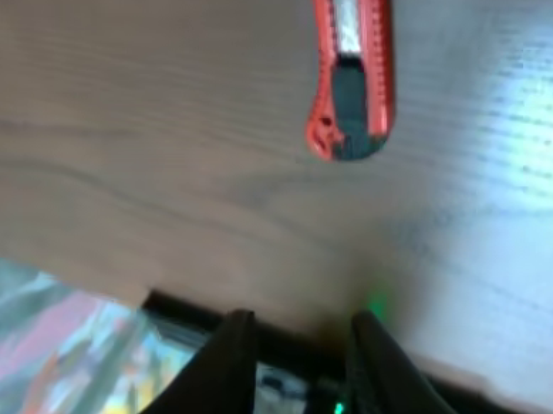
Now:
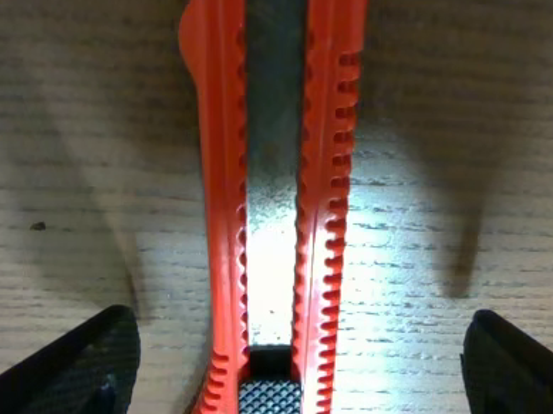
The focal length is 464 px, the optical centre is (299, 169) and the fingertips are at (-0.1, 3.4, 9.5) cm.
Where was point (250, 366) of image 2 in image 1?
[338, 61]
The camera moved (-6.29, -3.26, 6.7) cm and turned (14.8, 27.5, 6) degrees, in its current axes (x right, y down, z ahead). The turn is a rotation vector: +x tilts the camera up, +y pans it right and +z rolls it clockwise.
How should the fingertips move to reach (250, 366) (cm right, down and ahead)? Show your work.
Match in image 1: (338, 61)
Lens distortion: small
With the camera's turn undone = (338, 61) rotated by (-14.8, -27.5, -6) degrees = (100, 190)
Disparity in y = 190 - 366 = -176 px
Pixels from centre = 190 - 169 = 21 px
Depth = (focal length * move down - pixels from centre * move ahead) / disparity = (464 * (-3.26) - 21 * 6.7) / (-176) = (-1512.64 - 140.7) / (-176) = -1653.34 / (-176) = 9.4 cm
Right of the camera = (x - centre x) * depth / focal length = (250 - 299) * 9.4 / 464 = -1.0 cm
Down from the camera = (y - centre y) * depth / focal length = (366 - 169) * 9.4 / 464 = 4.0 cm
Offset = (right, down, depth) - fingertips = (-1.0, 4.0, 9.4) - (-0.1, 3.4, 9.5) = (-0.9, 0.6, -0.1) cm
Between the fingers? yes
